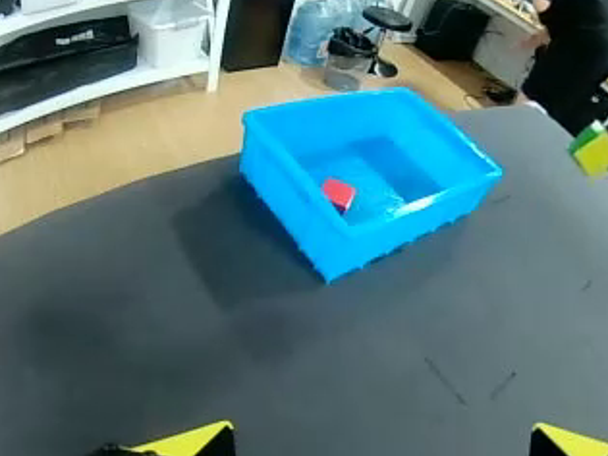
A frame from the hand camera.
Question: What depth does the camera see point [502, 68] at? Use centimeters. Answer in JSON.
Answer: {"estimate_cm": 264.5}

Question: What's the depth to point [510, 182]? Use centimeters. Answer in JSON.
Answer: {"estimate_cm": 52.1}

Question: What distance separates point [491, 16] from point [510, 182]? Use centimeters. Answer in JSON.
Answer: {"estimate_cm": 277.4}

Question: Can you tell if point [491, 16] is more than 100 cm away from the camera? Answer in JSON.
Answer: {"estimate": true}

